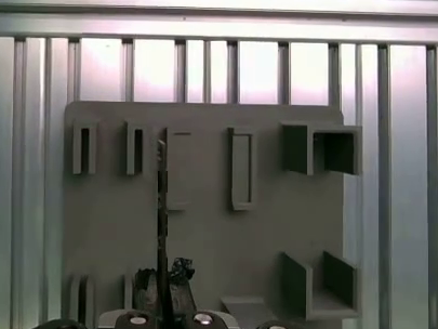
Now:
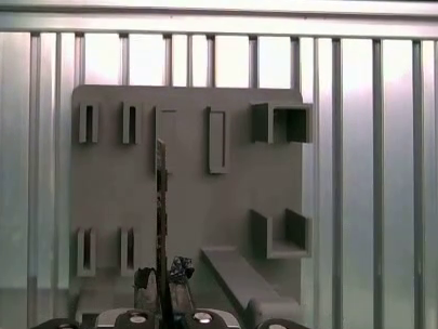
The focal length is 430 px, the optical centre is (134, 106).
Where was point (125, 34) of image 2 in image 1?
[130, 39]
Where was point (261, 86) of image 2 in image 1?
[292, 102]
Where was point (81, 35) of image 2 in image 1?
[76, 40]
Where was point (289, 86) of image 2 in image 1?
[326, 102]
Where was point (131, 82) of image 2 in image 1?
[136, 98]
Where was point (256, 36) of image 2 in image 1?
[287, 41]
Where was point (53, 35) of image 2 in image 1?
[42, 40]
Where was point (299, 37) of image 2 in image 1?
[338, 43]
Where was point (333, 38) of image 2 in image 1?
[379, 44]
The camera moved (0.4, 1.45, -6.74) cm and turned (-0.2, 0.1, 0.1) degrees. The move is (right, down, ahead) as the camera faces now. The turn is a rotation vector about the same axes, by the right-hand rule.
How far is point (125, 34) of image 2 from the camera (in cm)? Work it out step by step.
Match in image 1: (130, 39)
Lens distortion: small
Without the rotation = (130, 39) rotated by (0.2, -0.1, -0.1) degrees = (129, 37)
Disparity in x = 129 - 125 = 4 px, too small to triangulate
Depth: about 38.9 cm
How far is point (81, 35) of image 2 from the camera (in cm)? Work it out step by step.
Match in image 1: (76, 40)
Lens distortion: small
Without the rotation = (76, 40) rotated by (0.2, -0.1, -0.1) degrees = (75, 39)
Disparity in x = 75 - 81 = -6 px, too small to triangulate
Depth: about 38.7 cm
